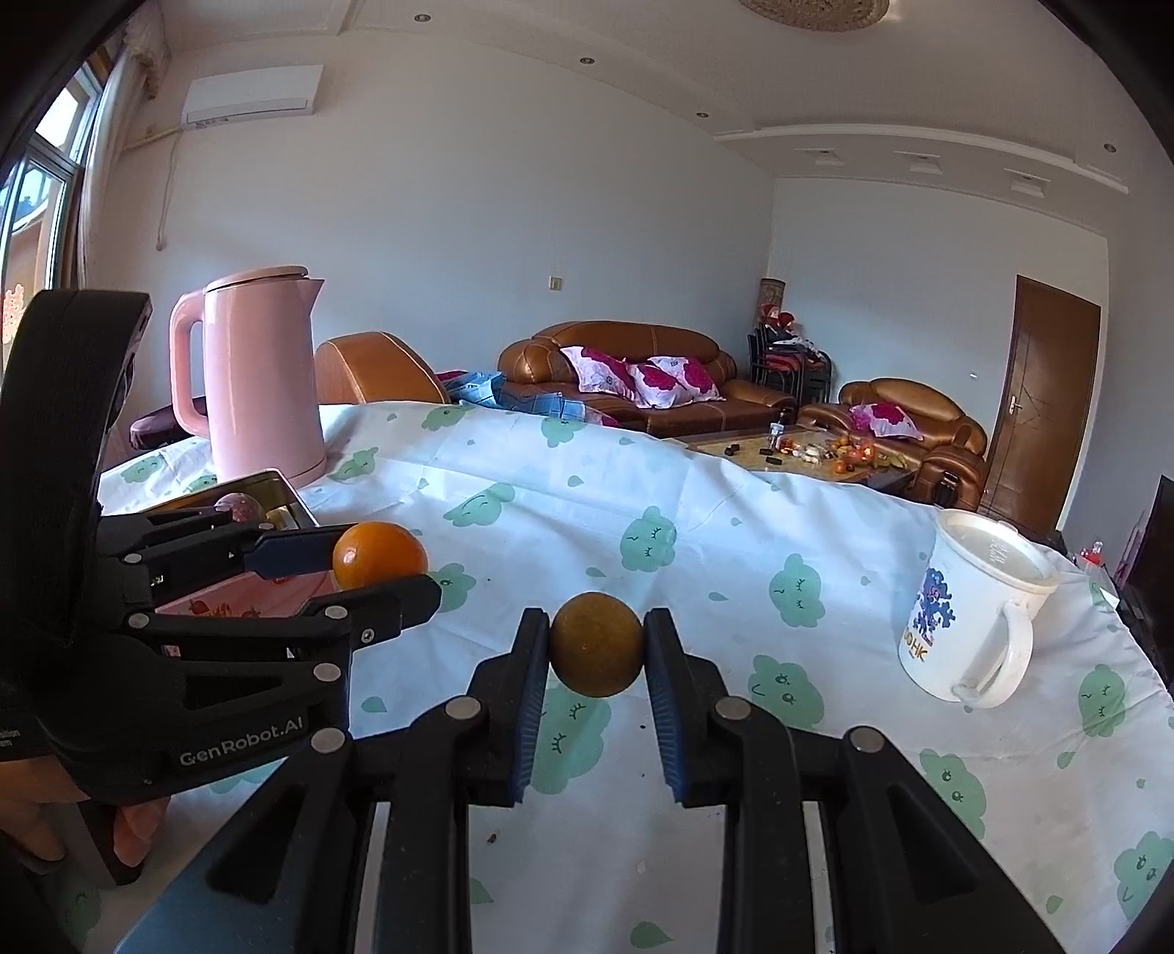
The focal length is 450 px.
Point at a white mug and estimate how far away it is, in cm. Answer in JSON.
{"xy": [968, 643], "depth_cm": 17.9}
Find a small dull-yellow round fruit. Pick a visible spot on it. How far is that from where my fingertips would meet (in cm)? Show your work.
Where the fingertips would meet: at (596, 629), depth: about 12.9 cm
Small dull-yellow round fruit: at (596, 637), depth: about 10.8 cm
Forward = object depth - fingertip depth = 10.8 - 12.9 = -2.1 cm
Right of the fingertips: about 0.0 cm
Down from the fingertips: about -0.4 cm
Distance = sqrt(forward^2 + right^2 + down^2) = sqrt((-2.1)^2 + 0.0^2 + (-0.4)^2) = 2.1 cm
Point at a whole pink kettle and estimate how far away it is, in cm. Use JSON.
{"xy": [263, 422], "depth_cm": 34.8}
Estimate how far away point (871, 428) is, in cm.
274.6
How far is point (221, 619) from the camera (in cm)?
8.5
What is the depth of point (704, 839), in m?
0.136
